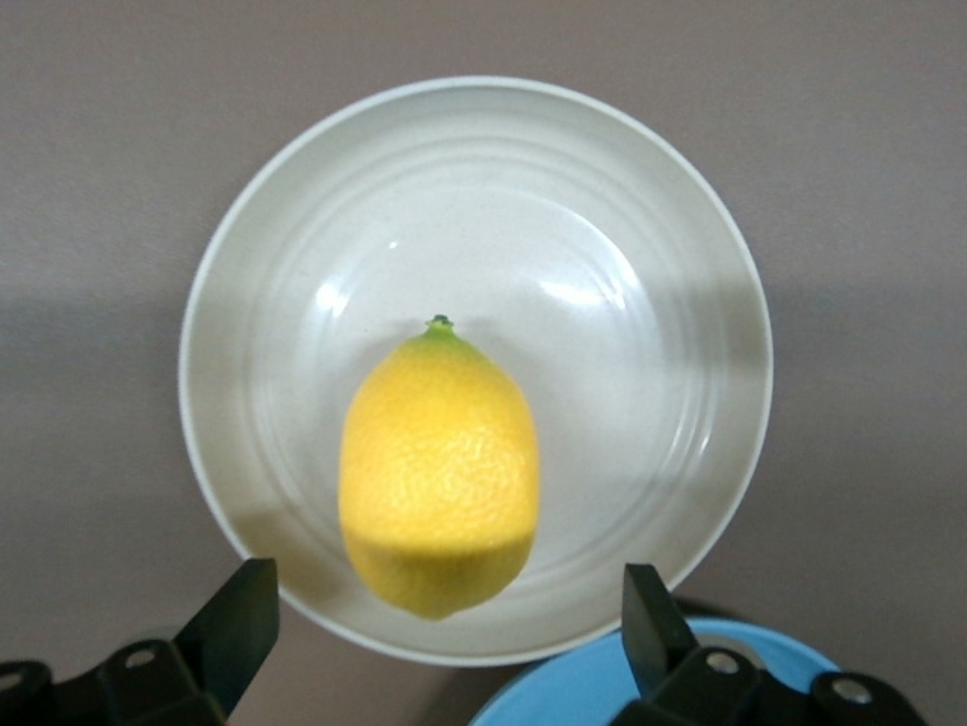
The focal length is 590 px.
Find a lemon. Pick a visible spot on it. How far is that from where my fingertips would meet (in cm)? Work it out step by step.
Where the fingertips would meet: pixel (451, 591), depth ≈ 16.4 cm
Lemon: pixel (438, 460), depth ≈ 15.6 cm
Forward = object depth - fingertip depth = 15.6 - 16.4 = -0.8 cm
Right of the fingertips ≈ -0.3 cm
Down from the fingertips ≈ -3.8 cm
Straight-line distance = √(forward² + right² + down²) = √((-0.8)² + (-0.3)² + (-3.8)²) = 3.9 cm
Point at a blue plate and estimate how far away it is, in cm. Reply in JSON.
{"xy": [582, 687], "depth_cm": 23.3}
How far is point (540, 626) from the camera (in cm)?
21.8
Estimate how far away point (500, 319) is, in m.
0.210
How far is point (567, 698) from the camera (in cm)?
23.3
